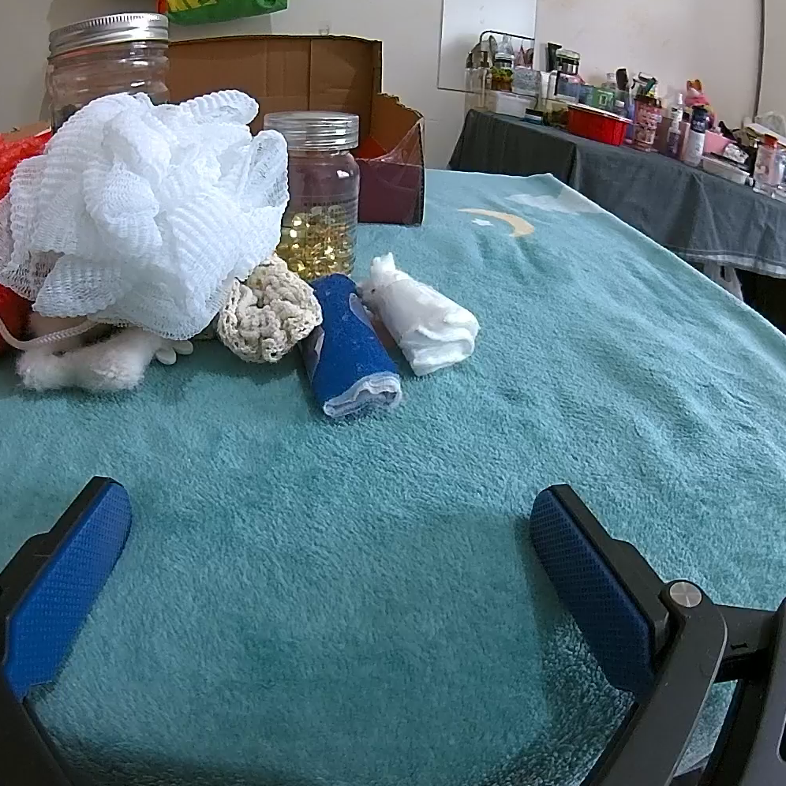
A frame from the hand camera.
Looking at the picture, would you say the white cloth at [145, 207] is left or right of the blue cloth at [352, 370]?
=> Left
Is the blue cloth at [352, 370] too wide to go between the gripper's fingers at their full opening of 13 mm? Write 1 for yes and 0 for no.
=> 1
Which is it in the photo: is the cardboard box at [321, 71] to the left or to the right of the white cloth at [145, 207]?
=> Right
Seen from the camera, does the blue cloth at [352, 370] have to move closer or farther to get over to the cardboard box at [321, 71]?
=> Farther
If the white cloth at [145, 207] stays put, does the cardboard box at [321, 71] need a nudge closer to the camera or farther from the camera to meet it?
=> Closer
